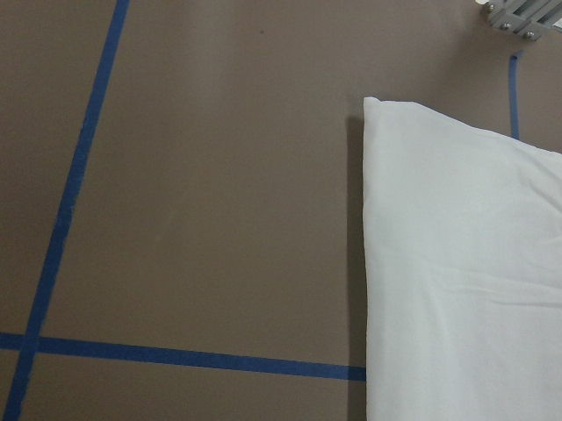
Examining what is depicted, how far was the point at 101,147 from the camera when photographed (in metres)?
0.307

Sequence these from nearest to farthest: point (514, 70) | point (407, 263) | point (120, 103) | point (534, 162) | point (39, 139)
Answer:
point (39, 139) → point (120, 103) → point (407, 263) → point (534, 162) → point (514, 70)

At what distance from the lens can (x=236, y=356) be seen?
295 millimetres

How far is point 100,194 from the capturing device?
29.9 centimetres

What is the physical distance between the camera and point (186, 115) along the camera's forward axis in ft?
1.092

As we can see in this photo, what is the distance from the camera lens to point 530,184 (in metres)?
0.409

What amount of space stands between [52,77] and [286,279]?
0.778 feet

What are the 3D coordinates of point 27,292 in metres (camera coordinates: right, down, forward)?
(-0.168, 0.053, 0.270)

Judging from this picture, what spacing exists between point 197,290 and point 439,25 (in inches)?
14.68

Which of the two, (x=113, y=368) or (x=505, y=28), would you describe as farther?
(x=505, y=28)

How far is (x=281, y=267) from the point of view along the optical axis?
0.321 meters

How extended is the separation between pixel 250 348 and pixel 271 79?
0.228 m

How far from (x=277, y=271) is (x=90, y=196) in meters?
0.149

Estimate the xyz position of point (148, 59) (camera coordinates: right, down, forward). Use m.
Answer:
(-0.109, -0.127, 0.336)

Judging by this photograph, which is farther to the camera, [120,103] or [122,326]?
[120,103]

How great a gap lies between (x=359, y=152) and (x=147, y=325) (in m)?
0.228

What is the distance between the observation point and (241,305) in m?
0.305

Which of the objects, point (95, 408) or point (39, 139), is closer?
point (95, 408)

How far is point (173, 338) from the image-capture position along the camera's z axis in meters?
0.286

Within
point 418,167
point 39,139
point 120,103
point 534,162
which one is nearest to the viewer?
point 39,139

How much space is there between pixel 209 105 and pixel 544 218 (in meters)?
0.341

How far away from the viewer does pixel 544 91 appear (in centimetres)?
45.6

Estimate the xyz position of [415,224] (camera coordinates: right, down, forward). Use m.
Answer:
(0.119, 0.011, 0.361)
